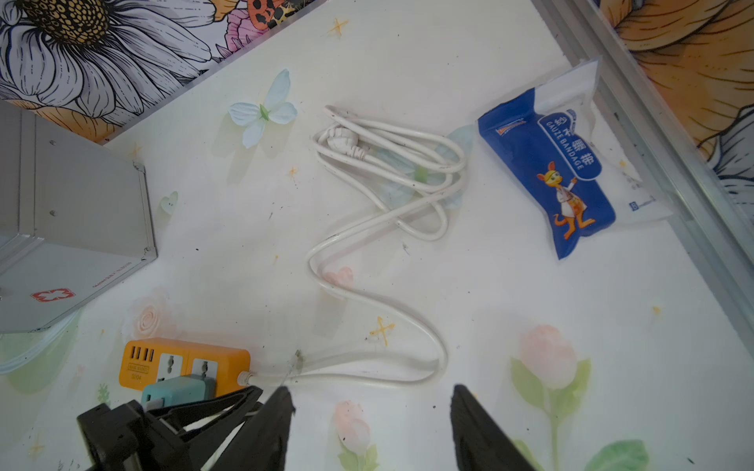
Input: After turning the image a quarter turn clockwise, would the blue gauze bandage packet located at (x=535, y=130) sit below or above the orange power strip?
Output: Below.
Input: If you cropped inward from the right edge of this photo, which would be cut off first, the orange power strip or the blue gauze bandage packet located at (x=535, y=130)?
Output: The blue gauze bandage packet.
Input: Reading the picture as a north-up map, is the blue gauze bandage packet located at (x=535, y=130) further south than the orange power strip?
Output: No.
